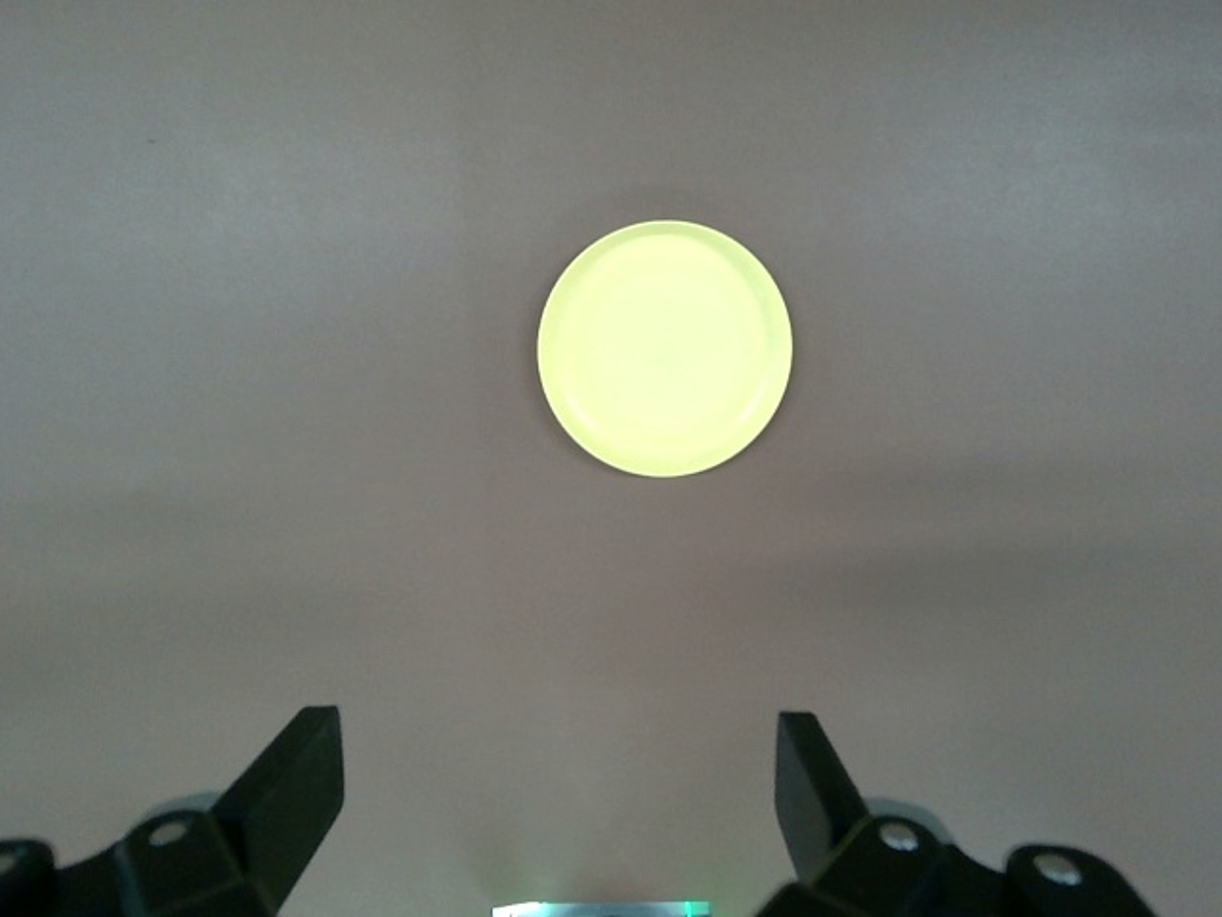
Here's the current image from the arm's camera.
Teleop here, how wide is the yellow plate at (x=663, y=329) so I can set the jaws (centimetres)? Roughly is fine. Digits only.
18
